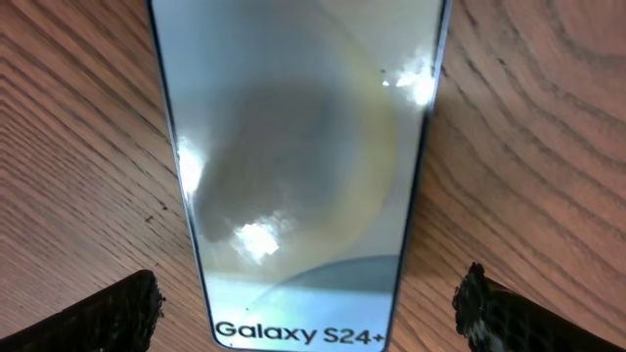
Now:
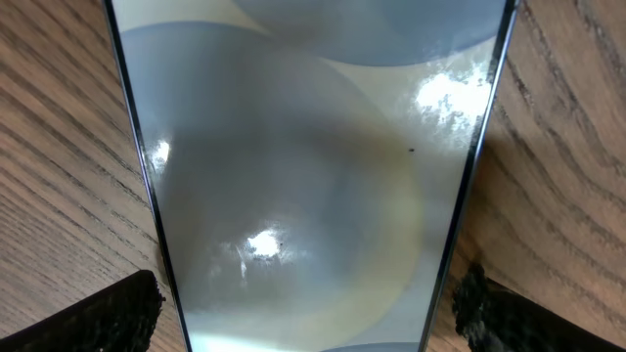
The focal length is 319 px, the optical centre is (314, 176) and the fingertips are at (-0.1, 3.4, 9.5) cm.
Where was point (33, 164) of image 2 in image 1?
[68, 101]
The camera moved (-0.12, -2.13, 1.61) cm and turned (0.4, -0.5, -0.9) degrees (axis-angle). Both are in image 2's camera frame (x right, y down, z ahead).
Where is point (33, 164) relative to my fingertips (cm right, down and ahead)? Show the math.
In image 1: (68, 101)
Lens distortion: small
With the camera's turn undone = (68, 101) rotated by (-0.4, 0.5, 0.9) degrees = (74, 100)
Shift in y = 100 - 164 = -64 px
Pixels from centre = 100 - 176 = -76 px
Depth = (focal length * move down - pixels from centre * move ahead) / shift = (319 * (-2.13) - (-76) * 1.61) / (-64) = (-679.47 - (-122.36)) / (-64) = -557.11 / (-64) = 8.7 cm
Right of the camera = (x - centre x) * depth / focal length = (33 - 314) * 8.7 / 319 = -7.7 cm
Down from the camera = (y - centre y) * depth / focal length = (164 - 176) * 8.7 / 319 = -0.3 cm
Offset = (right, down, depth) - fingertips = (-7.7, -0.3, 8.7) - (-0.1, 3.4, 9.5) = (-7.6, -3.7, -0.8) cm
Between the fingers? no
